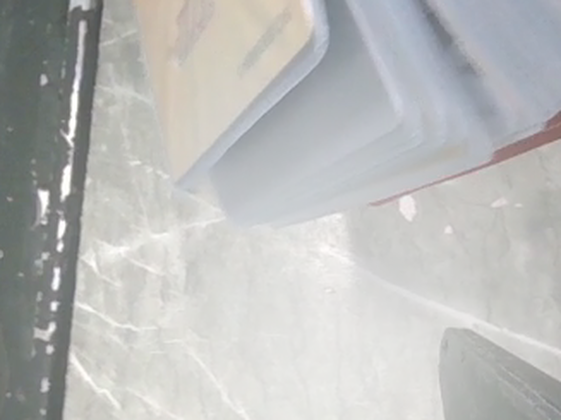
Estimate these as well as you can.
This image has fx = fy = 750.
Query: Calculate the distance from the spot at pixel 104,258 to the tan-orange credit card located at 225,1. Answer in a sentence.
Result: The 3D distance between the spot at pixel 104,258 and the tan-orange credit card located at 225,1 comes to 6.7 inches.
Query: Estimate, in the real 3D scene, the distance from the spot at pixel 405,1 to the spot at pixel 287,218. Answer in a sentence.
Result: Going straight from the spot at pixel 405,1 to the spot at pixel 287,218 covers 2.4 inches.
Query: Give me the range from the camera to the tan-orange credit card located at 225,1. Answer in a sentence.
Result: The tan-orange credit card located at 225,1 has a depth from the camera of 5.7 inches.
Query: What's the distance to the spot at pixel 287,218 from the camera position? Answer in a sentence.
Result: The spot at pixel 287,218 lies at roughly 6.7 inches from the camera.
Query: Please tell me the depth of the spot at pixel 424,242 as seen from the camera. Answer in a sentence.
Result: Seen from the camera, the spot at pixel 424,242 lies at a depth of 9.5 inches.
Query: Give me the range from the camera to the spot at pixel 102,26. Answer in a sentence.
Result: The camera is separated from the spot at pixel 102,26 by 12.5 inches.
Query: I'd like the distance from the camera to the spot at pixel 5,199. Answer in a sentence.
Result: The camera is separated from the spot at pixel 5,199 by 12.6 inches.
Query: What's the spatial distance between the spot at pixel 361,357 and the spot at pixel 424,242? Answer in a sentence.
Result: Going straight from the spot at pixel 361,357 to the spot at pixel 424,242 covers 1.7 inches.
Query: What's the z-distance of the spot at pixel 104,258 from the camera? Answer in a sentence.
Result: Seen from the camera, the spot at pixel 104,258 lies at a depth of 11.5 inches.
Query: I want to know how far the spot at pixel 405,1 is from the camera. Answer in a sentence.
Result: In camera coordinates, the spot at pixel 405,1 has a depth of 4.9 inches.
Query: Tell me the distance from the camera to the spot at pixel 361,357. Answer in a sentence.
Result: From the lens, the spot at pixel 361,357 is about 9.5 inches away.
